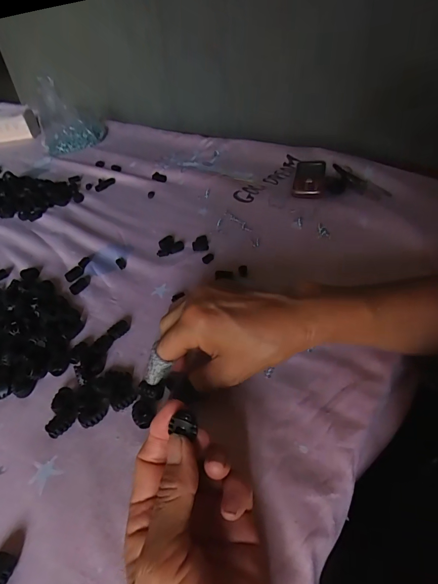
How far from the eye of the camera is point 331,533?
217mm

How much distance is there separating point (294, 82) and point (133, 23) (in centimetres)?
55.8

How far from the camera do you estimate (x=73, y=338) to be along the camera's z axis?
35.1cm

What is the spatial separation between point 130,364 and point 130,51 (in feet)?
3.720

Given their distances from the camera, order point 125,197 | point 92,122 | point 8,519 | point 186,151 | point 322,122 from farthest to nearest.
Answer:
point 322,122 → point 92,122 → point 186,151 → point 125,197 → point 8,519

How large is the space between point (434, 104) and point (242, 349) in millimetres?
864

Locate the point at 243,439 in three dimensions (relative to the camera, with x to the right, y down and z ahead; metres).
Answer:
(0.019, 0.114, 0.263)

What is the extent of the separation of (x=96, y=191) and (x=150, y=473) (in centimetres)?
54.4

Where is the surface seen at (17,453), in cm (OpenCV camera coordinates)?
(-15.9, 12.7, 26.6)

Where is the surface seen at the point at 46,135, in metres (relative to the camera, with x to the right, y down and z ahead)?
(-0.420, -0.381, 0.821)

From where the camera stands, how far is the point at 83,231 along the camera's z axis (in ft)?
1.668

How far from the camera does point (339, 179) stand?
571 millimetres

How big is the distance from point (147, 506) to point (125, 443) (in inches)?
3.15

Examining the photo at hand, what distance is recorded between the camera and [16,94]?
1777 mm

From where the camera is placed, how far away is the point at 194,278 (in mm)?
419

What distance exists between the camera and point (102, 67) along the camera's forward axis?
118.1cm

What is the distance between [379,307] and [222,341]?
12.5 centimetres

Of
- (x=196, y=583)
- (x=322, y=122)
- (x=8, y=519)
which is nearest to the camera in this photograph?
(x=196, y=583)

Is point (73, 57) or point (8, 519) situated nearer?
point (8, 519)

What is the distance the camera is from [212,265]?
435 mm

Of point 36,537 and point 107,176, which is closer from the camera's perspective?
point 36,537

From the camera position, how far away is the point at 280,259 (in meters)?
0.439

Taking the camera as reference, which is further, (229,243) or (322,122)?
(322,122)
